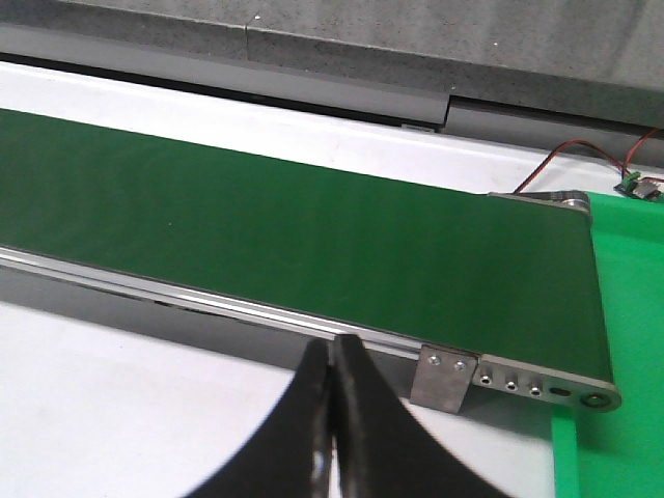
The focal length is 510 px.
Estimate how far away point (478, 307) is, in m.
0.327
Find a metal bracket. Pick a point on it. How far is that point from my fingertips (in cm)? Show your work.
Where the fingertips would meet: at (341, 377), depth ≈ 11.7 cm
Metal bracket: at (446, 370), depth ≈ 31.5 cm
Forward = object depth − fingertip depth = 31.5 − 11.7 = 19.8 cm
Right of the fingertips ≈ 7.0 cm
Down from the fingertips ≈ 5.0 cm
Total distance = √(forward² + right² + down²) = √(19.8² + 7.0² + 5.0²) = 21.6 cm
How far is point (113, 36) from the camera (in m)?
0.579
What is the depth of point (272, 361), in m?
0.369
